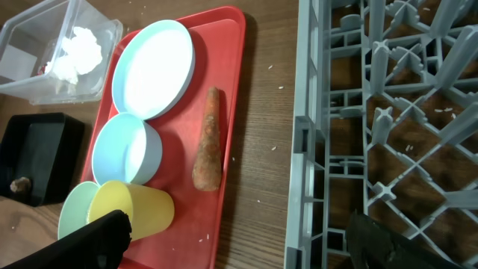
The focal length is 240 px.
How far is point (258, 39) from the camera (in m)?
0.348
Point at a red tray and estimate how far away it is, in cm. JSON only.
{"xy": [172, 249], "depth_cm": 32.5}
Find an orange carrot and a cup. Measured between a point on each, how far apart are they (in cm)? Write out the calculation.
Orange carrot: at (206, 170), depth ~ 29.1 cm
Cup: at (146, 204), depth ~ 28.7 cm
Difference across the image ~ 8.1 cm
Depth difference = 29.1 - 28.7 = 0.4 cm
Distance = sqrt(difference across the image**2 + depth difference**2) = sqrt(8.1**2 + 0.4**2) = 8.1 cm
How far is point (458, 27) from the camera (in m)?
0.231
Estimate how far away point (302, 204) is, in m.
0.172
